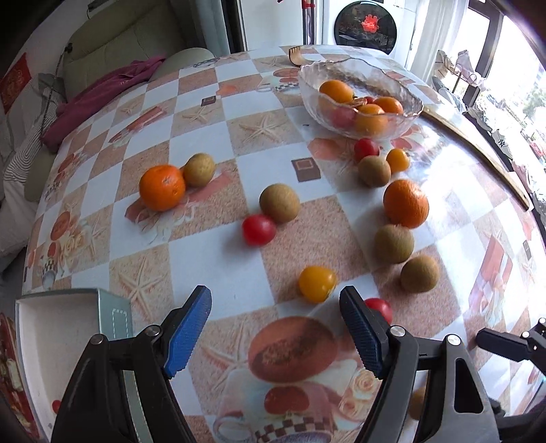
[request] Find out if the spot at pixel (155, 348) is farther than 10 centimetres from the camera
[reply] No.
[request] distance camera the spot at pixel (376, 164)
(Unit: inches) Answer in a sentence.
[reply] The spot at pixel (376, 164) is at a depth of 5.4 inches.
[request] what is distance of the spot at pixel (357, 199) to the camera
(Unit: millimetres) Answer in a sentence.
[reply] Measured from the camera, the spot at pixel (357, 199) is 151 millimetres away.
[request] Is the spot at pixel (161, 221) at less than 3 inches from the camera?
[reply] No.
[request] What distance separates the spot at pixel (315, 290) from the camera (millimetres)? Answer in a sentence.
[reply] From where the picture was taken, the spot at pixel (315, 290) is about 111 millimetres away.
